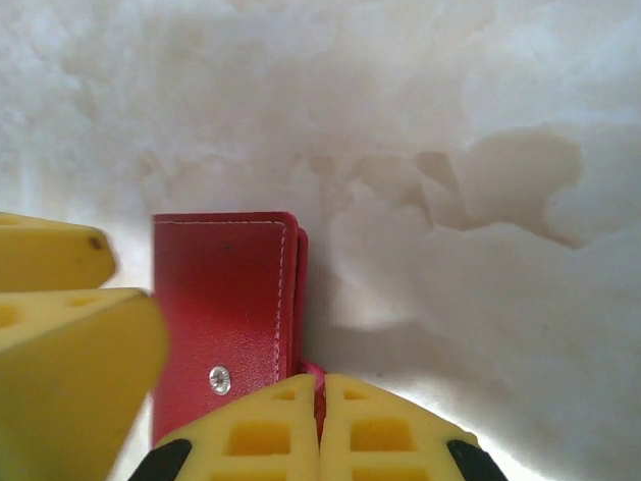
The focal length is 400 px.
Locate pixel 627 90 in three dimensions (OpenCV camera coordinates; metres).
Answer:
(0.068, -0.033, 0.088)

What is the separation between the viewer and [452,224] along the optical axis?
10.9 centimetres

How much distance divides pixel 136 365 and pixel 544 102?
0.349 feet

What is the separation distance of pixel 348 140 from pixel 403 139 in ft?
0.060

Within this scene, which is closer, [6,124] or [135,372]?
[135,372]

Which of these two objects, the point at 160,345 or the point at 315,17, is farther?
the point at 315,17

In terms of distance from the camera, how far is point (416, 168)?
0.114 meters

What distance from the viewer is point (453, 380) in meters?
0.109

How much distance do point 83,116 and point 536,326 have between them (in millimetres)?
229

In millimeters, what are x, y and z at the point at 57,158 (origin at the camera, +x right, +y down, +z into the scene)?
(-150, -47, 226)

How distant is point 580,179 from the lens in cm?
9.3

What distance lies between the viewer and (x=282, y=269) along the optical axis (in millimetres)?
112

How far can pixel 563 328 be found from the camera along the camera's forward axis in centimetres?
9.5

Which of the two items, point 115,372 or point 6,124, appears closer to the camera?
point 115,372

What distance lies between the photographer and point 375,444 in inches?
2.83

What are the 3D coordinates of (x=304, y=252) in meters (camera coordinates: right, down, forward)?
(-0.005, 0.004, 0.120)

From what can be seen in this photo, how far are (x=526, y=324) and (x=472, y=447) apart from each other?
49mm

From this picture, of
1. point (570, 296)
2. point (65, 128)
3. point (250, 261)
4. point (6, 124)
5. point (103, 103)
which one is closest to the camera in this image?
point (570, 296)

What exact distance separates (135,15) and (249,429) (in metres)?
0.195

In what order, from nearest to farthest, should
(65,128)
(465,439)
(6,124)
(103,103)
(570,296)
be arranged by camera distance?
(465,439) → (570,296) → (103,103) → (65,128) → (6,124)

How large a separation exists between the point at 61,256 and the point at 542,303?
0.424 ft

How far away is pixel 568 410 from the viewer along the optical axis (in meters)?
0.094

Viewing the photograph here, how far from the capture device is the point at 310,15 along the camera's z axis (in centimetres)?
13.3
